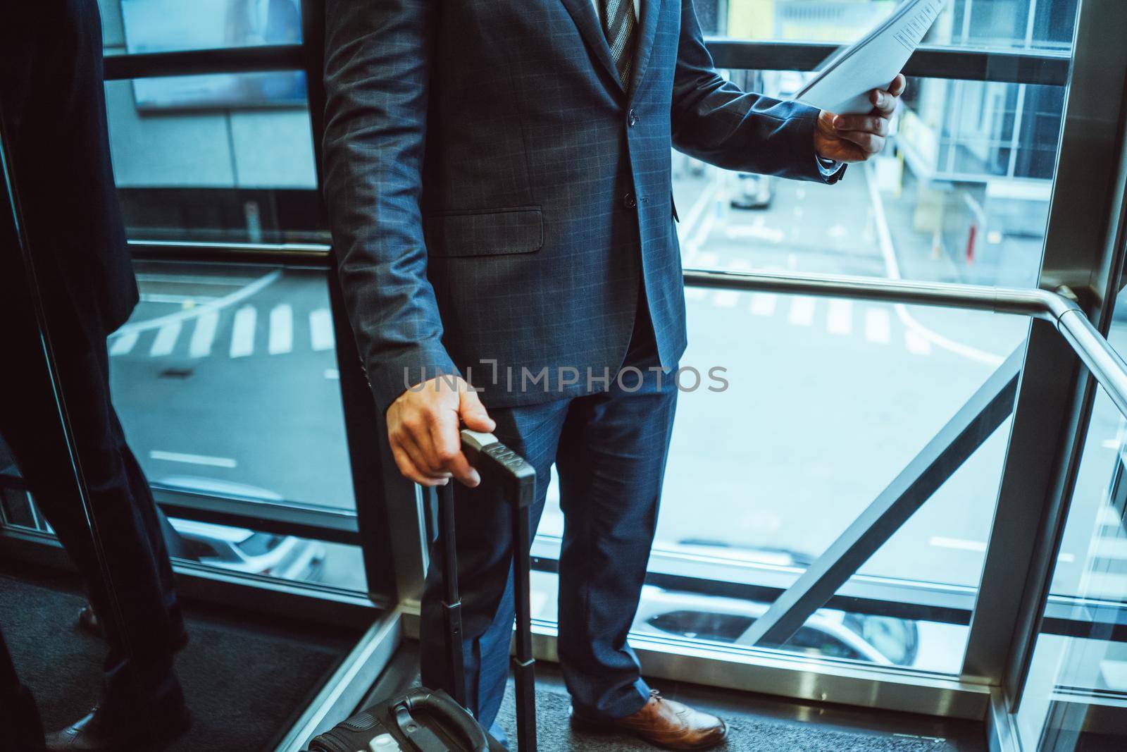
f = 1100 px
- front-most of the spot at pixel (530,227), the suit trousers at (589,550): spot at pixel (530,227)
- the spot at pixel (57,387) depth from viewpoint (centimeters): 145.7
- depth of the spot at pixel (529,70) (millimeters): 1528
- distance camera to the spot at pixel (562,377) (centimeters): 165.4
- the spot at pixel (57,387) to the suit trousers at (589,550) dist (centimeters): 90.6
